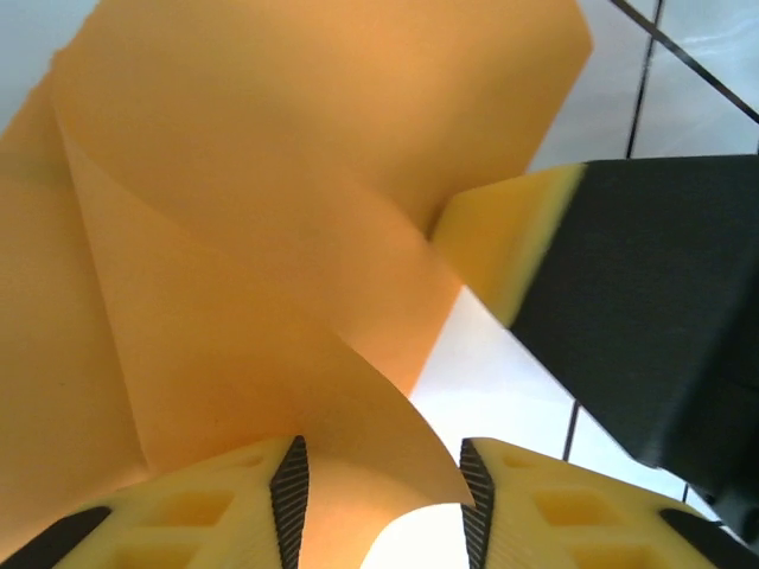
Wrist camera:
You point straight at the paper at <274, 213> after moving 1.0 inches to the left and 1.6 inches up.
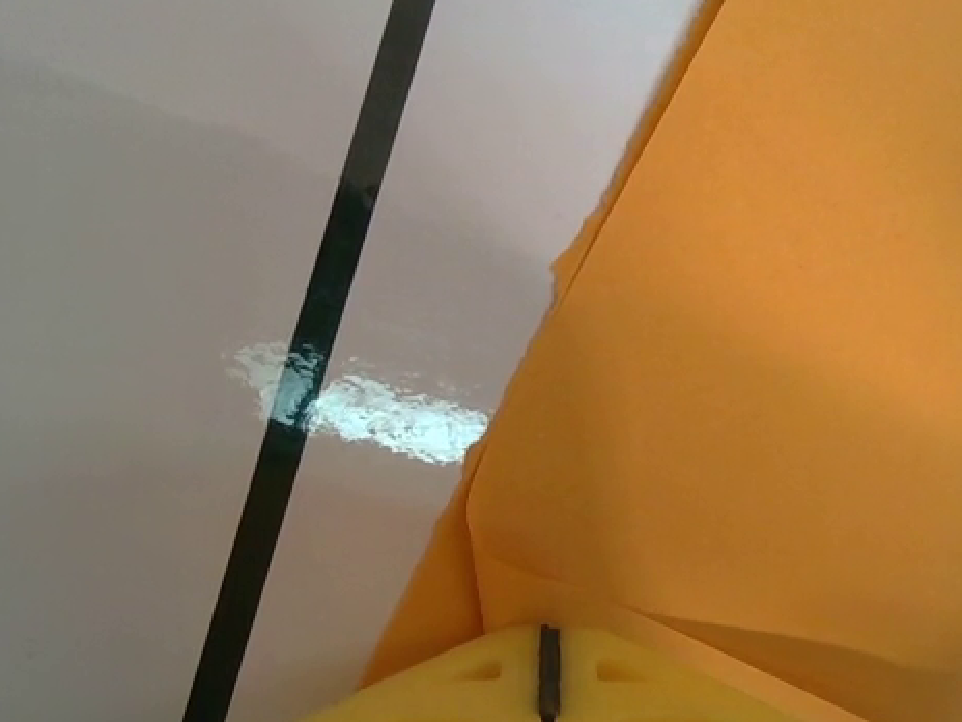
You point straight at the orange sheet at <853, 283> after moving 1.6 inches to the right and 1.3 inches up.
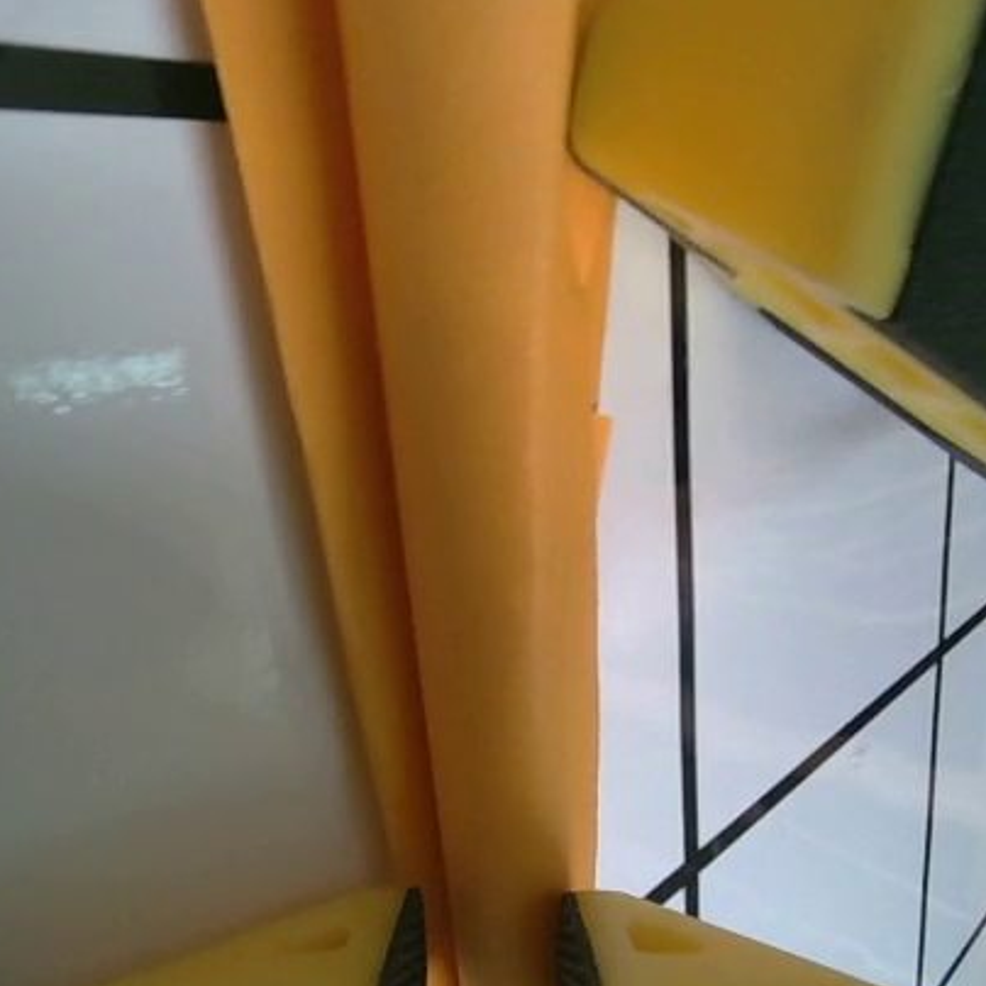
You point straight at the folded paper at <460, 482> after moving 0.1 inches to the left and 1.7 inches up.
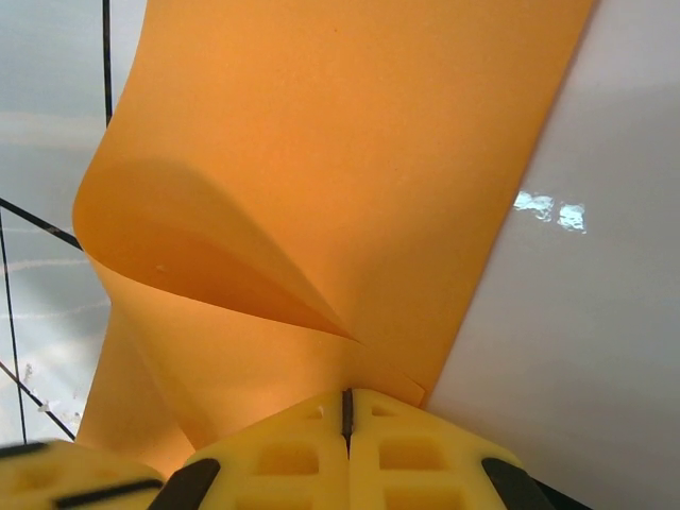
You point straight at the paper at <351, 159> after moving 0.0 inches to the right and 2.1 inches up.
